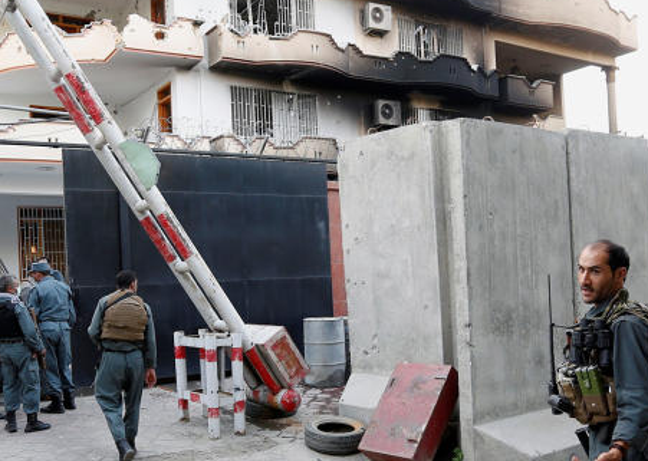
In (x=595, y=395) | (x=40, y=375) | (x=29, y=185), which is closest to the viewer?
(x=595, y=395)

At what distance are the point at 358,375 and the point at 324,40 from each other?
1926cm

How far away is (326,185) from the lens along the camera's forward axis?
1376 cm

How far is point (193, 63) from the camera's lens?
23.7 meters

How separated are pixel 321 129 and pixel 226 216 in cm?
1529

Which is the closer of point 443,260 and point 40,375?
point 443,260

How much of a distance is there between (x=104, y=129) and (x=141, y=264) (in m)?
3.49

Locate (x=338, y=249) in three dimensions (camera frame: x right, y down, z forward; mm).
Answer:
(246, 374, 14871)

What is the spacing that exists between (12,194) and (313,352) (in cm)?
1224

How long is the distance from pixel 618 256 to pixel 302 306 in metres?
10.0

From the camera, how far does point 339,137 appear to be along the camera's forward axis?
27.8 metres

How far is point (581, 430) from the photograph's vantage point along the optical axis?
11.3 feet

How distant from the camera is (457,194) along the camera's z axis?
666 centimetres

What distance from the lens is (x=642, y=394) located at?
3222 mm

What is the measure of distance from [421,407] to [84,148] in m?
6.33

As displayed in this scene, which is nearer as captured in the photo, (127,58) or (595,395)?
(595,395)

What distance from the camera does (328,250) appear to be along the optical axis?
45.0ft

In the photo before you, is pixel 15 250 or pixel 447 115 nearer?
pixel 15 250

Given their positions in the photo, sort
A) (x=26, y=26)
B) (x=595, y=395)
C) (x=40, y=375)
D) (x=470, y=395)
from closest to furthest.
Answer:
(x=595, y=395) → (x=470, y=395) → (x=26, y=26) → (x=40, y=375)

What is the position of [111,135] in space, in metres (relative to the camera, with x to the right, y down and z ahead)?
(-2.28, -1.01, 7.91)

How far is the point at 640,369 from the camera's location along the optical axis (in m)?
3.25

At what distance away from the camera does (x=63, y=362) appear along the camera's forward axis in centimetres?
932

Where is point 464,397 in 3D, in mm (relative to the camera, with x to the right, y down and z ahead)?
(1159, 1400, 6440)
